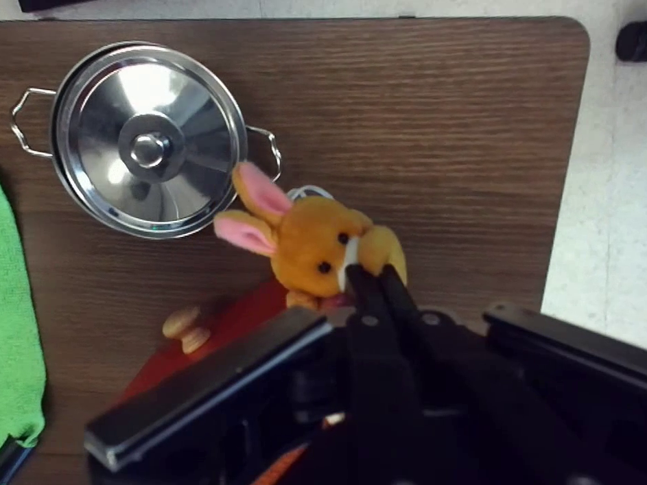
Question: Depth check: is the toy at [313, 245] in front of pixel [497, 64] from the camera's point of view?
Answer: Yes.

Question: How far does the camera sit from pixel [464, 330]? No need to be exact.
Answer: 13 centimeters.

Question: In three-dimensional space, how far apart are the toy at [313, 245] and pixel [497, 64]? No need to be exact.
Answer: 17 centimeters.

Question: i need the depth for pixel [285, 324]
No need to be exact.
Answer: 12 centimeters.

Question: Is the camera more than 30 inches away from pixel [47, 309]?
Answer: No.

